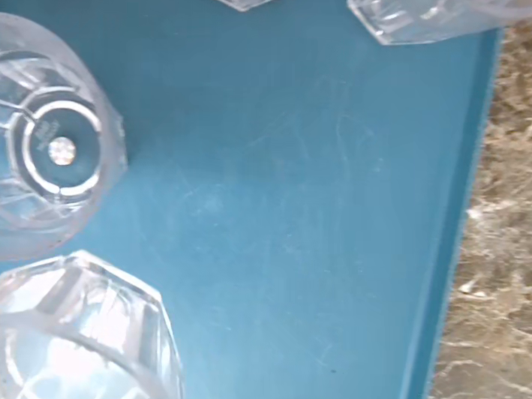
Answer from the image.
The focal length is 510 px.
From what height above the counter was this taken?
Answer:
roughly 28.7 centimeters
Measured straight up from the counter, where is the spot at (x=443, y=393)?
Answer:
roughly 0.0 centimeters
